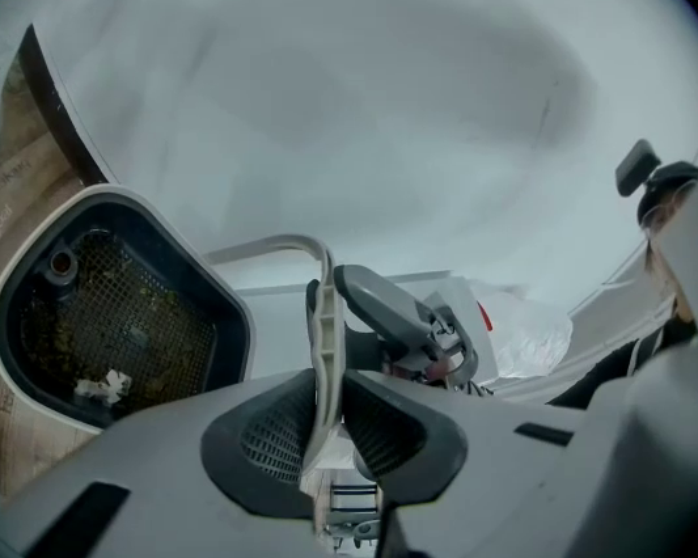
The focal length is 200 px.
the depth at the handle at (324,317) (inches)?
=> about 4.4 in
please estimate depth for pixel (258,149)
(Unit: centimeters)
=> about 22.6 cm
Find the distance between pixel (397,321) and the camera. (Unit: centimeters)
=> about 13.0 cm
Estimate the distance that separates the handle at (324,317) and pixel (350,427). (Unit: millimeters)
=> about 65 mm
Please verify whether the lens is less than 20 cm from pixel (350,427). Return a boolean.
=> true
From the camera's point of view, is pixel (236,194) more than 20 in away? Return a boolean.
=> false
